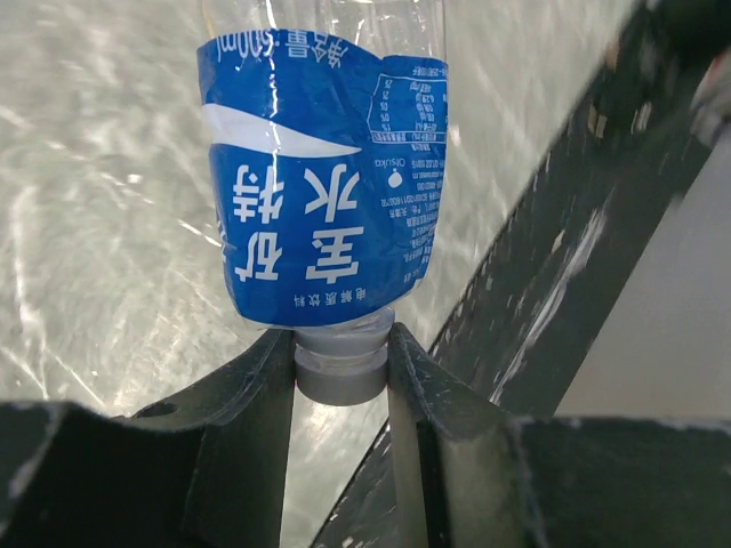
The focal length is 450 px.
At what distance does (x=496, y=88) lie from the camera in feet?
1.180

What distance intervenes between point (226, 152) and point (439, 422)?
6.6 cm

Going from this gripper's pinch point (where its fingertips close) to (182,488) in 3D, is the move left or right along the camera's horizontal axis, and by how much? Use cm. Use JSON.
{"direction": "left", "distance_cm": 1.7}

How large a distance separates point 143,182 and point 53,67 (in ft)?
0.323

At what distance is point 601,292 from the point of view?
14.67 inches

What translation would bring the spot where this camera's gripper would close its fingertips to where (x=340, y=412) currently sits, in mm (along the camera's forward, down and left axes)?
(196, 87, 12)

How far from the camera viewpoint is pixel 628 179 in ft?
1.229

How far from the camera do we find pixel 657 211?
0.380 m

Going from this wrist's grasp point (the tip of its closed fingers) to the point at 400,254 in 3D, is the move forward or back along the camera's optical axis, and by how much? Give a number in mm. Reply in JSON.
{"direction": "back", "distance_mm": 39}

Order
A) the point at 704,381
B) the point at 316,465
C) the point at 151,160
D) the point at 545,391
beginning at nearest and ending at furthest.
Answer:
the point at 151,160 < the point at 316,465 < the point at 545,391 < the point at 704,381

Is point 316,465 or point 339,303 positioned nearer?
point 339,303

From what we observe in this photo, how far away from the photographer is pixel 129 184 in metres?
0.319

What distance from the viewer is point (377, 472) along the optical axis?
34.9 cm

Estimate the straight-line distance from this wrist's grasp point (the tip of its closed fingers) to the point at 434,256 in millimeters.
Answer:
217

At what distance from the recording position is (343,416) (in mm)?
346

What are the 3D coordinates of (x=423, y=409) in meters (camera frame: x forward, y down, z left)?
(0.076, 0.023, -0.010)

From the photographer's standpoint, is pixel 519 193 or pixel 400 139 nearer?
pixel 400 139

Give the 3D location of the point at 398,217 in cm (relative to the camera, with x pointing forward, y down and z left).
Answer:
(10.7, -1.4, -0.8)

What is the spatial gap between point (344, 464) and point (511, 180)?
0.262m

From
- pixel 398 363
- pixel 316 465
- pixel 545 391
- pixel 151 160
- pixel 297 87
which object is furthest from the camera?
pixel 545 391

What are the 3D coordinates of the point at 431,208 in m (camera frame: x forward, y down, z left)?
(0.116, -0.018, -0.017)

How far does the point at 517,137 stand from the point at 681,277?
0.191 m

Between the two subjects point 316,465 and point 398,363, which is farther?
point 316,465

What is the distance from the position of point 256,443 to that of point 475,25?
37.5 cm

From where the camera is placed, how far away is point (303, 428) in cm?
34.1

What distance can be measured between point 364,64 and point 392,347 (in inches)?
2.79

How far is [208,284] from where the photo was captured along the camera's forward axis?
0.329m
